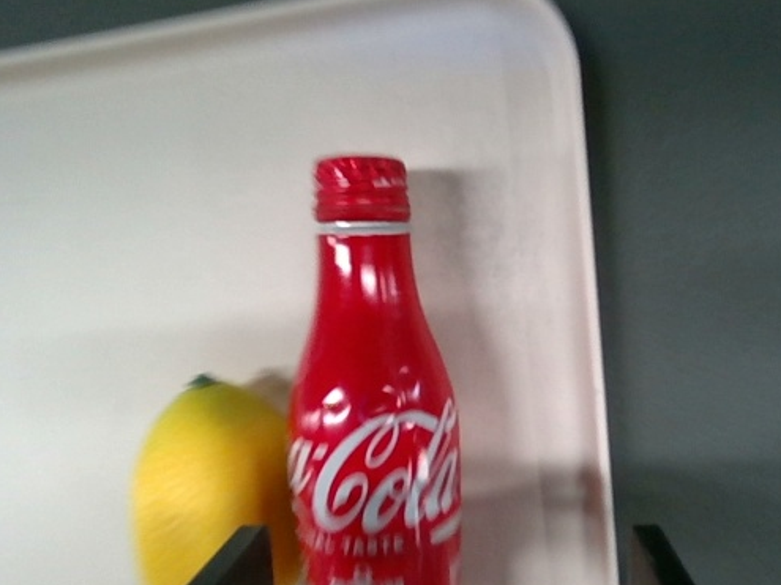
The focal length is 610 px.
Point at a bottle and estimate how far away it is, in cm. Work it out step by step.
Pixel: (373, 423)
Opposite edges: (291, 434), (458, 428)
Apparent span = √((458 − 291)² + (434 − 428)²) = 167 px
Real span ≈ 4.8 cm
Depth = focal length × real span ÷ apparent span = 610 × 4.8 ÷ 167 = 17.5 cm
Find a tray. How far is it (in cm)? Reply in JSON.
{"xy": [130, 186], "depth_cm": 23.1}
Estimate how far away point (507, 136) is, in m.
0.207
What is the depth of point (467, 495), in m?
0.224
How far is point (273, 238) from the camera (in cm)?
22.4
